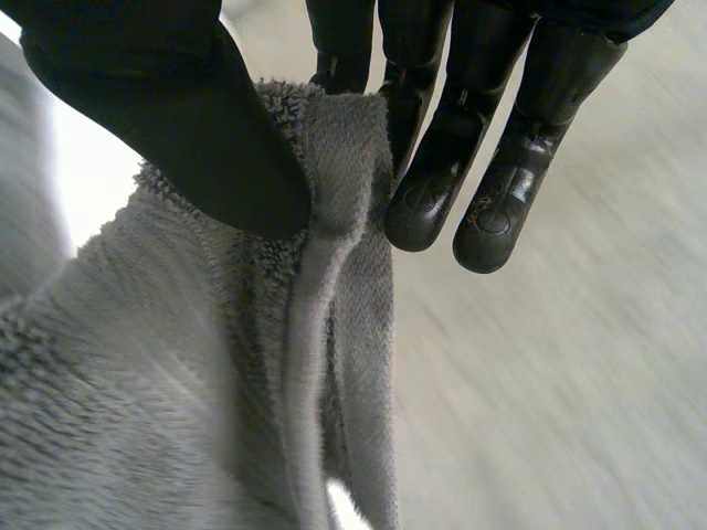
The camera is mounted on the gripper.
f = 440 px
I'd like the distance from the camera to pixel (634,230). Answer in mm. Tell me briefly.

Approximately 537 millimeters.

Is it more than 350 millimeters from the camera to pixel (663,154)?

yes

What's the depth of pixel (552,375) in this frame? Answer in mm. Tell me briefly.

Roughly 540 millimeters.

How far does pixel (636,296) lie from the point of view of this shot? Answer in mm. Tell me briefly.

Depth: 523 millimeters.

Along the viewing direction, how far away is pixel (555,219)? Answer in mm. Tell me briefly.

About 573 millimeters.

camera to pixel (614,235) distance pls
Answer in mm. Tell me briefly.

544 millimeters, roughly.

